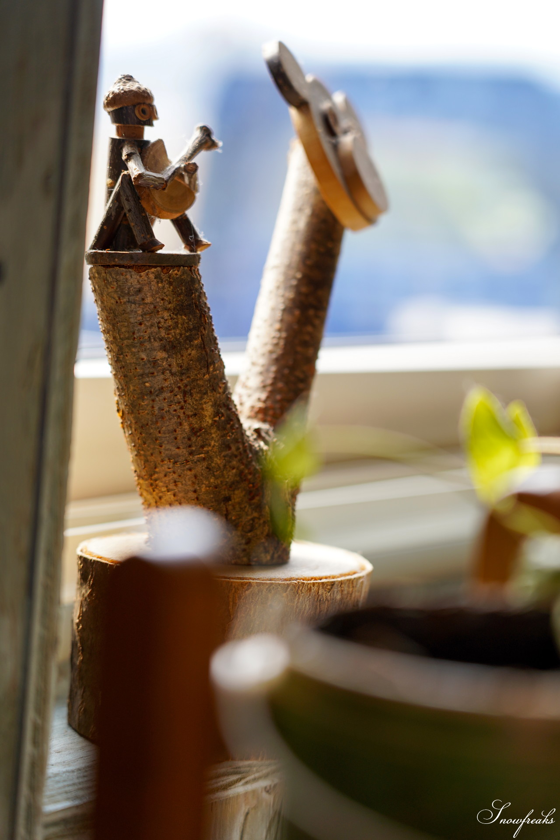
Query: Determine the physical width of the yellow-green leaf @ (496, 443).
Result: The width across the yellow-green leaf @ (496, 443) works out to 2.1 cm.
Query: Determine the physical width of the wooden post @ (290, 302).
Result: The width across the wooden post @ (290, 302) works out to 2.2 cm.
Query: What would a ruler say the acorn cap hat @ (127, 93) is, lengthwise?
Result: The real-world length of the acorn cap hat @ (127, 93) comes to approximately 1.3 cm.
Query: What's the depth of the acorn cap hat @ (127, 93) in this frame?
Result: The distance from the camera to the acorn cap hat @ (127, 93) comes out to 29.5 cm.
Query: I'd like the real length of the wooden post @ (290, 302), please.
Result: Based on the photo, the length of the wooden post @ (290, 302) is estimated at 9.7 cm.
